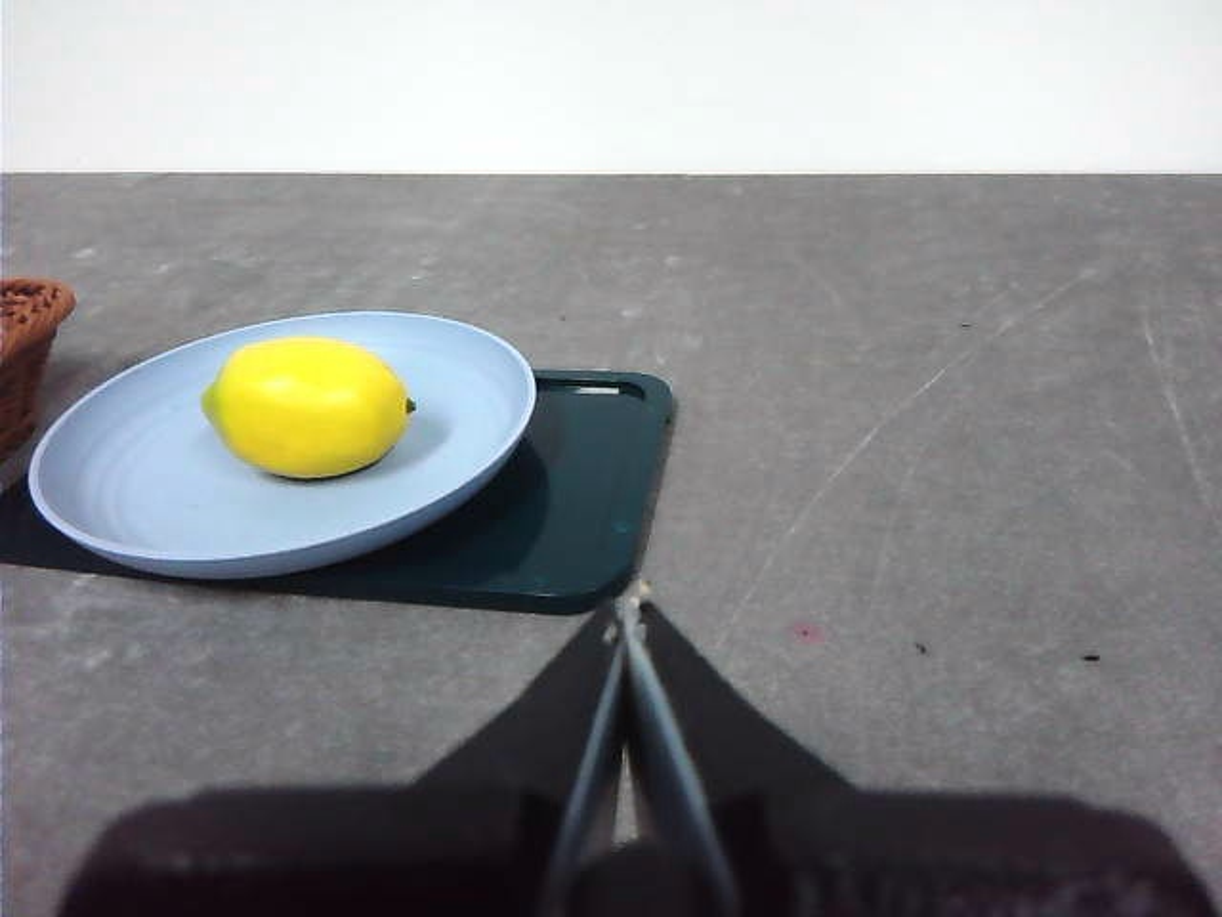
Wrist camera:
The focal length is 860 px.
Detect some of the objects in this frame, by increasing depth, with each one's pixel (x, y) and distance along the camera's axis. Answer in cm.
- yellow lemon: [300, 405]; 33.1 cm
- dark green tray: [560, 528]; 33.6 cm
- light blue plate: [134, 474]; 36.0 cm
- brown wicker basket: [31, 310]; 38.2 cm

